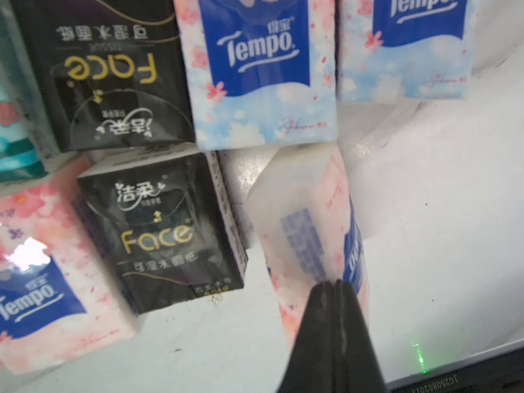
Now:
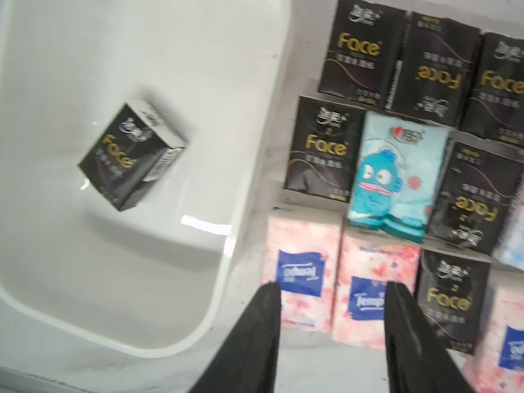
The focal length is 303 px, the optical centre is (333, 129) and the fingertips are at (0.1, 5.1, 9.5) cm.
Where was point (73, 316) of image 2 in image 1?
out of view
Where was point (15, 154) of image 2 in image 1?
out of view
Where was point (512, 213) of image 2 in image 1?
[183, 52]
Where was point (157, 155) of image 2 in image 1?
out of view
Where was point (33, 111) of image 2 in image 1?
out of view
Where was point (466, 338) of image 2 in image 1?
[217, 275]
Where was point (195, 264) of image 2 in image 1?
out of view
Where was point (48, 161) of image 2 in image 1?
out of view
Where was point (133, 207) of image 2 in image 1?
out of view
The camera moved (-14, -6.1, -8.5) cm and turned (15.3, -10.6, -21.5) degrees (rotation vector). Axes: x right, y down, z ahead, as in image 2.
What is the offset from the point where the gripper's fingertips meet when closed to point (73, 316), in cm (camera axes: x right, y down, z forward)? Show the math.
Match in image 1: out of view, so can't triangulate
Depth by eye ≈ 19.4 cm
Right of the camera ≈ -16.7 cm
Down from the camera ≈ 11.2 cm
From the fingertips = (right, down, depth) - fingertips = (-16.7, 11.2, 19.4) - (0.1, 5.1, 9.5) = (-16.8, 6.1, 9.9) cm
Is that point where the fingertips would close? no
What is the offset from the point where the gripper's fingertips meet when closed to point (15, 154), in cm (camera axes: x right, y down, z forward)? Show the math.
Match in image 1: out of view, so can't triangulate
Depth by eye ≈ 19.4 cm
Right of the camera = (x - centre x) · depth / focal length = (15 - 333) · 19.4 / 303 = -20.4 cm
Down from the camera = (y - centre y) · depth / focal length = (154 - 129) · 19.4 / 303 = 1.6 cm
From the fingertips = (right, down, depth) - fingertips = (-20.4, 1.6, 19.4) - (0.1, 5.1, 9.5) = (-20.5, -3.5, 9.9) cm
Is that point where the fingertips would close? no
